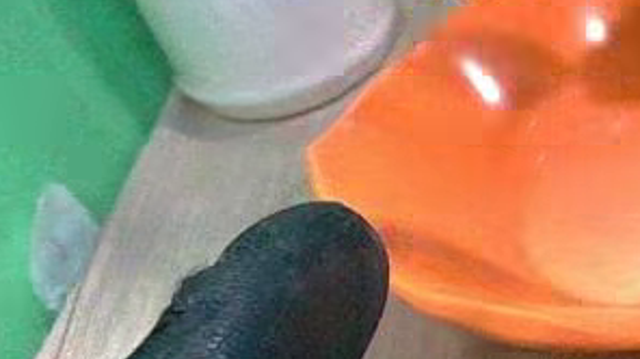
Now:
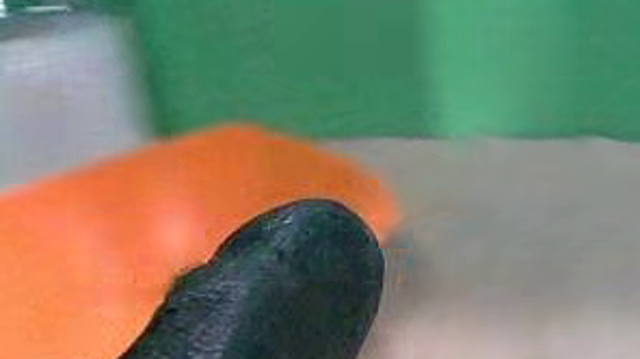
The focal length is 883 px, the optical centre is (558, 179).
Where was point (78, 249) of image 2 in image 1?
[454, 152]
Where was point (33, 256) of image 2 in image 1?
[419, 175]
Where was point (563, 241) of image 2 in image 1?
out of view
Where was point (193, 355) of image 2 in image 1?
on the gripper
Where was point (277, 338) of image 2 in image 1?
on the gripper
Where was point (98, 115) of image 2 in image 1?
out of view
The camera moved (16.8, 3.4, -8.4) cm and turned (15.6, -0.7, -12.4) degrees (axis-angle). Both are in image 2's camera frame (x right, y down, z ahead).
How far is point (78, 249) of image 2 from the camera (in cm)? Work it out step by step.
Same point in image 1: (454, 152)
Lens distortion: small
With the camera's turn undone = (454, 152) rotated by (-15.6, 0.7, 12.4) degrees = (444, 373)
Disparity in x = 444 - 78 = 366 px
Pixels from centre = 444 - 558 = -114 px
Depth = (focal length * move right - pixels from centre * move ahead) / disparity = (883 * 16.8 - (-114) * (-8.4)) / 366 = (14834.4 - 957.6) / 366 = 13876.8 / 366 = 37.9 cm
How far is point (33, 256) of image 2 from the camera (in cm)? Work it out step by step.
Same point in image 1: (419, 175)
Lens distortion: small
With the camera's turn undone = (419, 175) rotated by (-15.6, 0.7, 12.4) degrees = (403, 389)
Disparity in x = 403 - 33 = 370 px
Pixels from centre = 403 - 558 = -155 px
Depth = (focal length * move right - pixels from centre * move ahead) / disparity = (883 * 16.8 - (-155) * (-8.4)) / 370 = (14834.4 - 1302) / 370 = 13532.4 / 370 = 36.6 cm
